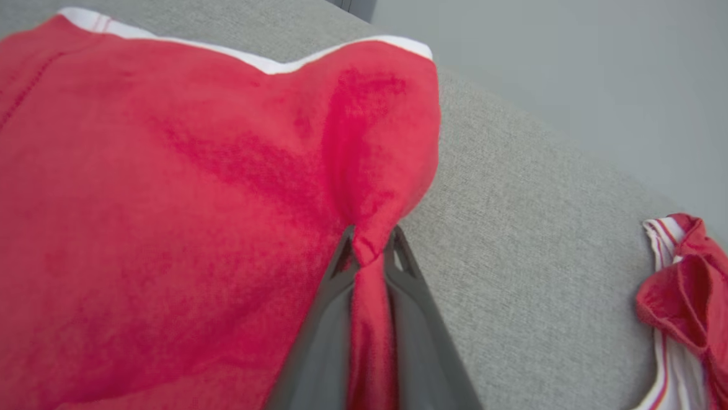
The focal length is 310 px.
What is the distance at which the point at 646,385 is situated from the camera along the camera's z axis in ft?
0.52

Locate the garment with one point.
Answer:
(148,202)

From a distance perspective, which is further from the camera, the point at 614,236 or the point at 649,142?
the point at 649,142

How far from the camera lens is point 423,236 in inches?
6.19

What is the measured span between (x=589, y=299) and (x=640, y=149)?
1.692 feet

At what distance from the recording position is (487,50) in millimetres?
493

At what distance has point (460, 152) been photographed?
7.64 inches

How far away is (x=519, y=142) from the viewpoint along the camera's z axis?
0.22 meters

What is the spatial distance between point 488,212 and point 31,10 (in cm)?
27.4

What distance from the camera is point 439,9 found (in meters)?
0.47

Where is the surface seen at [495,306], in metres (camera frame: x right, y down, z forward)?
(0.065, 0.050, 0.152)

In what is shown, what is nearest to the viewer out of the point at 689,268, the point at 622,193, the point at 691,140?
the point at 689,268

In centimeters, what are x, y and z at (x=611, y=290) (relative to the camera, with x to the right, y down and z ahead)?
(14.9, 5.1, 18.1)

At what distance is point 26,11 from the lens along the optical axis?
5.84 inches

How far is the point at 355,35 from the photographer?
0.23 m

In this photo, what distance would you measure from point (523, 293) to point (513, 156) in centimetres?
9.6

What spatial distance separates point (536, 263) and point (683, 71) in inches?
18.63

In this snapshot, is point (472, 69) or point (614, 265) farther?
point (472, 69)
